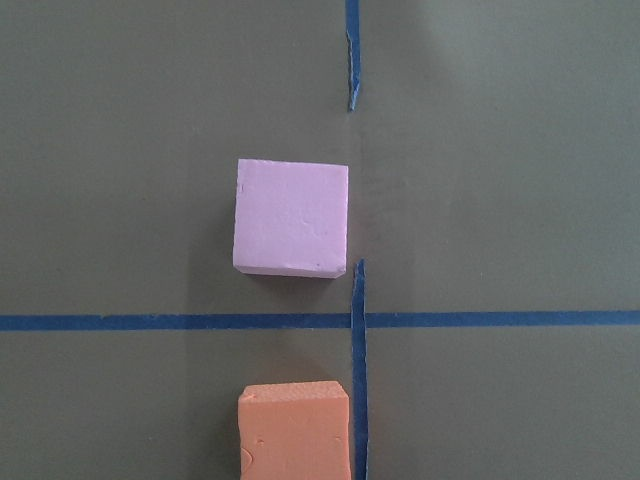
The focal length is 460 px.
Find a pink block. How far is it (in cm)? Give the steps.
Location: (290, 204)
Opposite edges: (235, 215), (346, 221)
Size in pixels = sqrt((346 - 235)^2 + (221 - 215)^2) = 111 px
True size ≈ 6.1 cm
Distance = focal length * true size / size in pixels = 460 * 6.1 / 111 = 25.3 cm
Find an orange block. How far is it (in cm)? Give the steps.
Location: (294, 424)
Opposite edges: (240, 433), (348, 430)
Size in pixels = sqrt((348 - 240)^2 + (433 - 430)^2) = 108 px
True size ≈ 5.6 cm
Distance = focal length * true size / size in pixels = 460 * 5.6 / 108 = 23.9 cm
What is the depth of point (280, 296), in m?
0.31
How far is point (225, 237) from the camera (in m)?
0.31
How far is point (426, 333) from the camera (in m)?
0.31
